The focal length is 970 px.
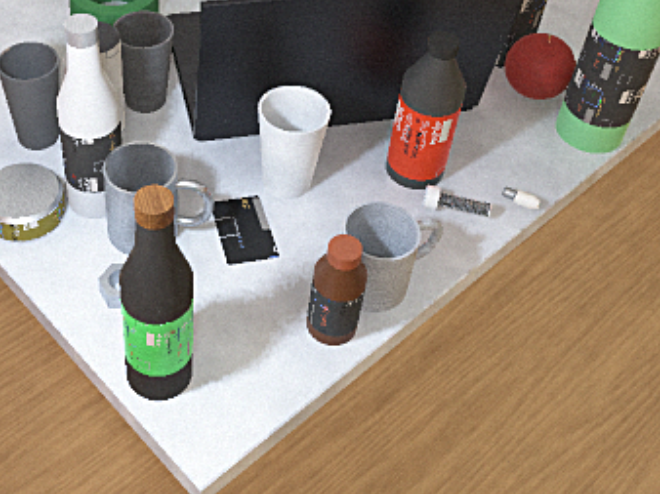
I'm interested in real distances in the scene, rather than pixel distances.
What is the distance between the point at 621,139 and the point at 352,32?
0.357 metres

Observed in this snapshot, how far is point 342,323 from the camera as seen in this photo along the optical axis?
0.901m

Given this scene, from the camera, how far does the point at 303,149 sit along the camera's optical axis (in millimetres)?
974

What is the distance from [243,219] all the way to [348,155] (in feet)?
0.511

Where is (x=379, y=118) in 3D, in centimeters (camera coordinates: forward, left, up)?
(112.8, -5.8, 15.0)

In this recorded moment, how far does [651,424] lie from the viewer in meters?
1.912

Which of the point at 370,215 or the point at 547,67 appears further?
the point at 547,67

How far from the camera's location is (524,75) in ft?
3.748

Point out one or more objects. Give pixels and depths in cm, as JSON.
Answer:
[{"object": "bottle", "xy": [426, 116], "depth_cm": 98.7}, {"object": "cup", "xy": [286, 147], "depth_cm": 96.9}, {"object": "laptop", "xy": [334, 47], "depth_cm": 99.8}]

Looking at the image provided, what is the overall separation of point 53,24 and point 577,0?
27.63 inches

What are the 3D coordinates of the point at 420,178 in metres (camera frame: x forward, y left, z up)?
(1.056, -0.097, 0.075)

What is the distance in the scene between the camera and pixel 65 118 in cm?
89.1

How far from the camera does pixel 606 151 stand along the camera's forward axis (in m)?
1.137

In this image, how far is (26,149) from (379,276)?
42.4cm

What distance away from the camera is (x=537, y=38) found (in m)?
1.147

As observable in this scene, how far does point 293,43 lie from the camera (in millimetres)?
976
